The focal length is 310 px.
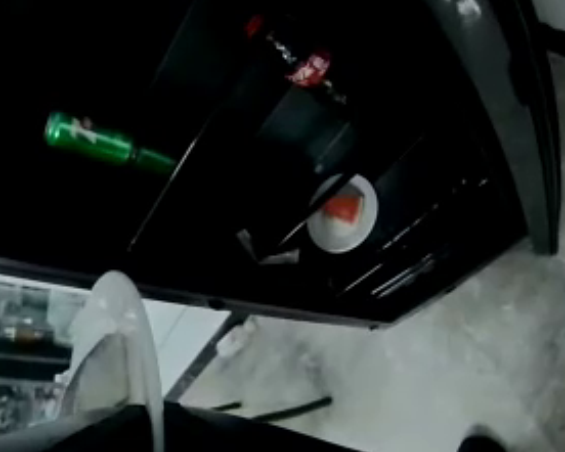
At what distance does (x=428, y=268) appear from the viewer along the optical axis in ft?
2.170

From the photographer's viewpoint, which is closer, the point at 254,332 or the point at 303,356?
the point at 303,356

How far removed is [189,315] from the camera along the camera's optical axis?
92.3 cm

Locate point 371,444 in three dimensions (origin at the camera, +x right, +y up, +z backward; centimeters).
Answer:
(24.9, -49.8, -67.9)

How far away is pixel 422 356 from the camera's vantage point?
2.235 ft

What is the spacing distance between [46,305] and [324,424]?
114.5 cm

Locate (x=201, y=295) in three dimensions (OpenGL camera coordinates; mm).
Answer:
(-91, -82, -352)

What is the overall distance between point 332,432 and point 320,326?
284 millimetres

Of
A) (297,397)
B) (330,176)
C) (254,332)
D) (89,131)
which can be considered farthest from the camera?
(254,332)

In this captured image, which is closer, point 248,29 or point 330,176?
point 248,29

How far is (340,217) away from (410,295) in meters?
0.251

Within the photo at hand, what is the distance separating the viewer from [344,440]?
2.371 feet

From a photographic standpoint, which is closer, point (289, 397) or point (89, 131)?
point (89, 131)

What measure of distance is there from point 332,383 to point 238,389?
0.381m

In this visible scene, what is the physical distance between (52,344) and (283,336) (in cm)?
114.5

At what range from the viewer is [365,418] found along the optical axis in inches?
28.07

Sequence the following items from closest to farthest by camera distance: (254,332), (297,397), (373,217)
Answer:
1. (373,217)
2. (297,397)
3. (254,332)

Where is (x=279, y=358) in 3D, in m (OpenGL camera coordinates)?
(0.008, -0.404, -0.936)

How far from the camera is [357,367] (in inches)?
30.43

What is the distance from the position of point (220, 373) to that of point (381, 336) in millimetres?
632

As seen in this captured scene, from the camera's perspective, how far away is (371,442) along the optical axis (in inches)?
26.83

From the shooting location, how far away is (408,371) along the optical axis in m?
0.691

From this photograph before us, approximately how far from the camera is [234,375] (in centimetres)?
104.0
